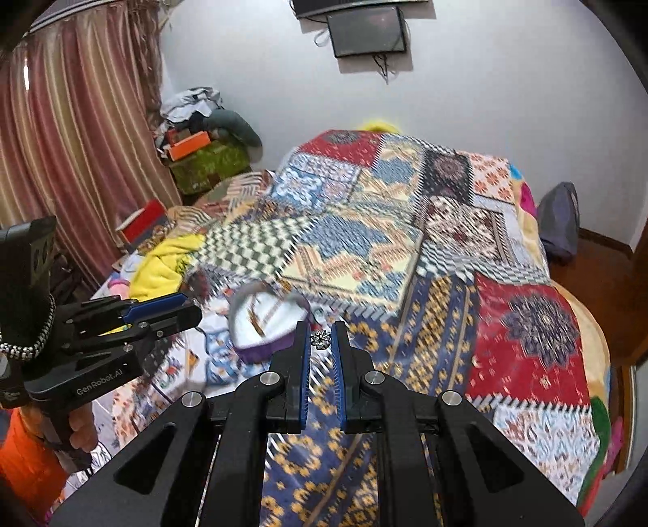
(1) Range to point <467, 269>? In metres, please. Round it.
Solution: 0.30 metres.
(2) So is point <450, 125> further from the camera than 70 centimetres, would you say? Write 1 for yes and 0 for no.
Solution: 1
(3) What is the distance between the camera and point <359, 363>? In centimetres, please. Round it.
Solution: 9 centimetres.
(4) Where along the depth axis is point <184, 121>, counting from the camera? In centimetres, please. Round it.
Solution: 128 centimetres.
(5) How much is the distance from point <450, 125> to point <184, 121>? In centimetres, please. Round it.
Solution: 163 centimetres.
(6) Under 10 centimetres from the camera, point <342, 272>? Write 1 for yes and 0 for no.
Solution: 0
